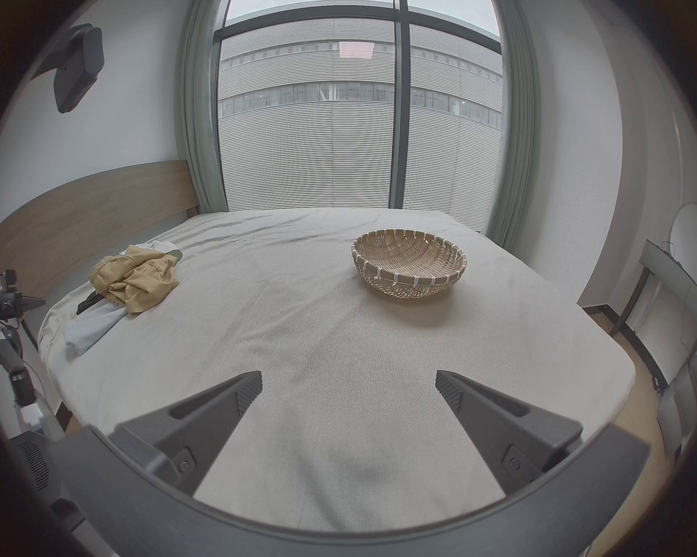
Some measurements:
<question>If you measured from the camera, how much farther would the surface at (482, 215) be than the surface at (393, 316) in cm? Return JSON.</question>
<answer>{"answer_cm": 102.1}</answer>
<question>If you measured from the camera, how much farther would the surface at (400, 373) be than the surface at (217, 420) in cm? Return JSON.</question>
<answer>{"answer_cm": 19.4}</answer>
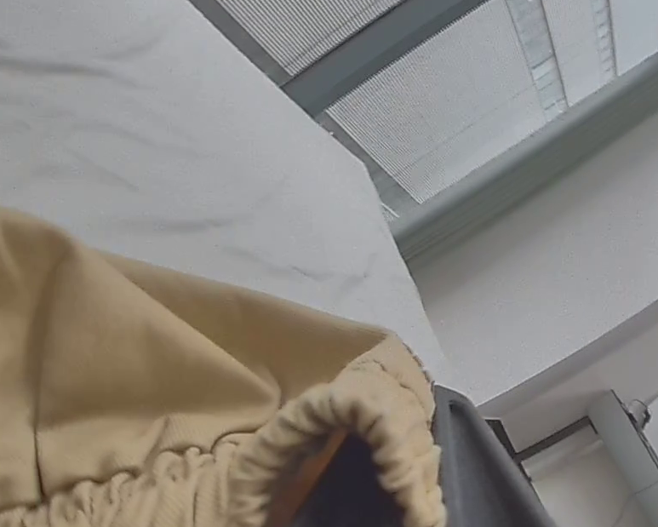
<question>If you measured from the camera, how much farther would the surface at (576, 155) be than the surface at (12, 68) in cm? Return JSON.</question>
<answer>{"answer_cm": 141.4}</answer>
